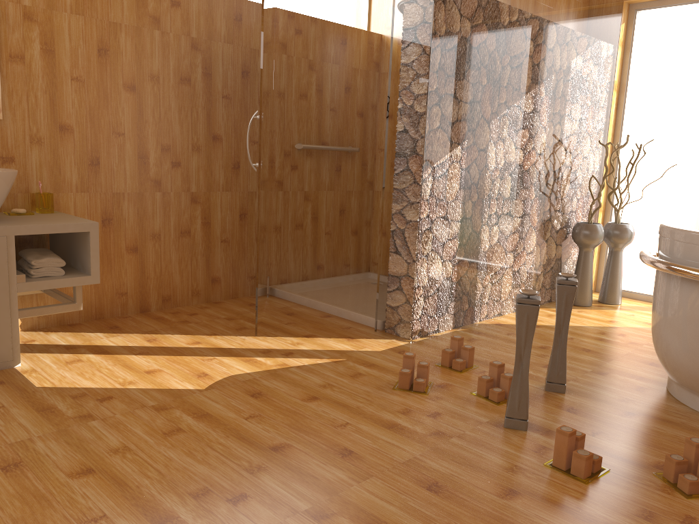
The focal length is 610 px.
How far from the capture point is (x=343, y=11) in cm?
416

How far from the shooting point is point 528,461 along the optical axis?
185cm

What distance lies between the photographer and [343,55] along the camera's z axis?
4034mm

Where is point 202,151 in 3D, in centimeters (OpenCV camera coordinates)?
(-83, -63, 342)

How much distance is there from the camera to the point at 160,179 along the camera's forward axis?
3.26m

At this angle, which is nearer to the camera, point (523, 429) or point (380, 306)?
point (523, 429)

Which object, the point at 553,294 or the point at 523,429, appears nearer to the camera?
the point at 523,429

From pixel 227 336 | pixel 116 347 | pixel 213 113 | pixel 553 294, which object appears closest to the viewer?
pixel 116 347

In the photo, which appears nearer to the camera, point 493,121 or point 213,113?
point 493,121

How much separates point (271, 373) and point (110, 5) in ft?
6.41

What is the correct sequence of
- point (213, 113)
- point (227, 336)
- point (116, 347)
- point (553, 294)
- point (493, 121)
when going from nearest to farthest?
point (116, 347), point (227, 336), point (493, 121), point (213, 113), point (553, 294)

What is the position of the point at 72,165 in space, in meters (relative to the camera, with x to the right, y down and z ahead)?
(-1.34, -0.47, 2.94)

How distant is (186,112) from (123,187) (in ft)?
1.77

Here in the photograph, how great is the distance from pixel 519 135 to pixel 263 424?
2.23 meters

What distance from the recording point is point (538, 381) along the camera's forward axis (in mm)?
2551

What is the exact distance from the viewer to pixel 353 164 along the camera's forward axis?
426 cm

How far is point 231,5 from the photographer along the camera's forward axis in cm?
340

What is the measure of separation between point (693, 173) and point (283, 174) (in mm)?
2671

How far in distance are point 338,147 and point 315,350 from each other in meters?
1.72

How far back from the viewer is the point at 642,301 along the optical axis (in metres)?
4.20

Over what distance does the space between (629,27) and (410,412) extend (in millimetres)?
3350

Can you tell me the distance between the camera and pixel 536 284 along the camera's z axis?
380 centimetres

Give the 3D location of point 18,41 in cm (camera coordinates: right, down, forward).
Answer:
(-147, -98, 269)
